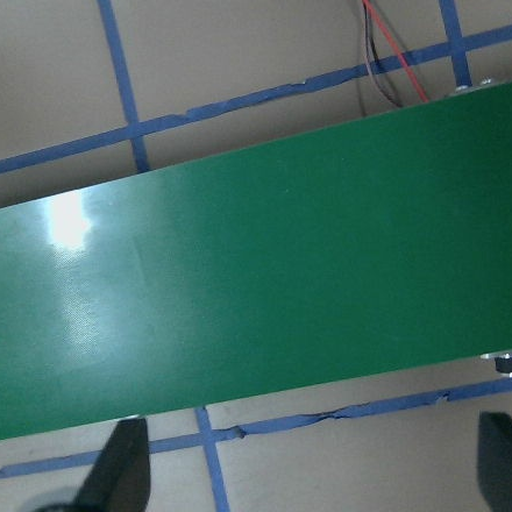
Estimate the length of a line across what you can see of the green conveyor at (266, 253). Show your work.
Real size ~ 13.0 cm
Opposite edges: (248, 149), (291, 387)
Size in pixels = sqrt((291 - 248)**2 + (387 - 149)**2) = 242 px
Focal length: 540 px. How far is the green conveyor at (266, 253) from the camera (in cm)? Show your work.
Depth = focal length * real size / size in pixels = 540 * 13.0 / 242 = 29.0 cm
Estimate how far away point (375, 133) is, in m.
0.277
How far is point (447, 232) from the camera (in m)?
0.278
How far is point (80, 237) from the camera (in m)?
0.305
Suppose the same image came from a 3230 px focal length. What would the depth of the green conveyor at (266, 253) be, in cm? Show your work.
Depth = focal length * real size / size in pixels = 3230 * 13.0 / 242 = 173.5 cm
